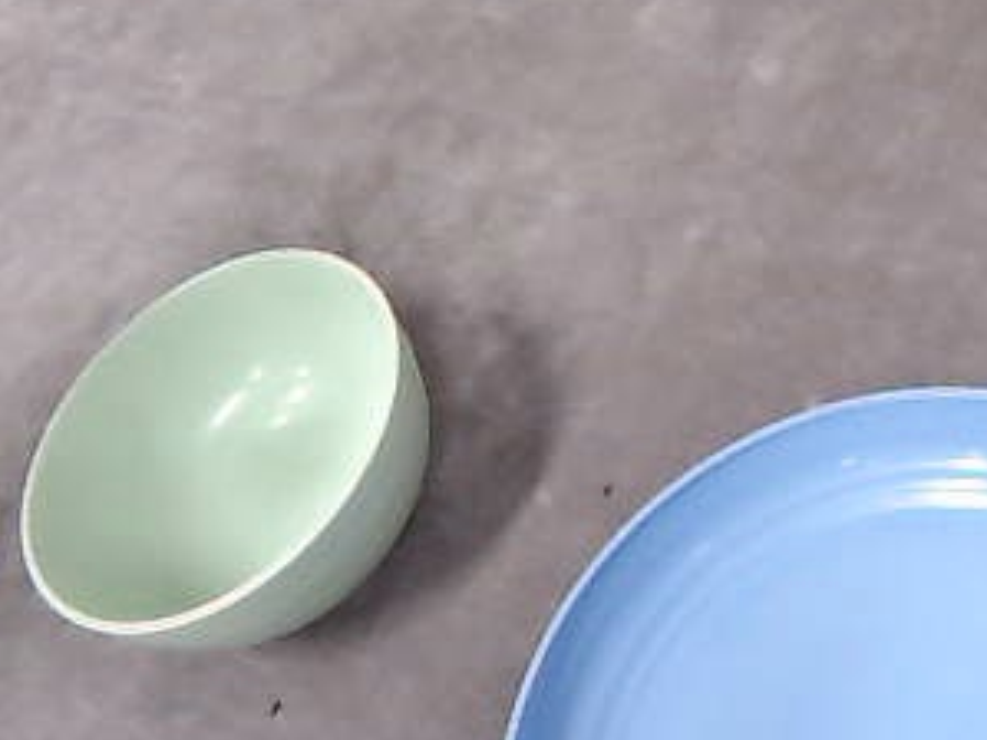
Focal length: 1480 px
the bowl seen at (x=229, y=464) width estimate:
5 inches
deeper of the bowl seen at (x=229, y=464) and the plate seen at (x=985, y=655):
The bowl
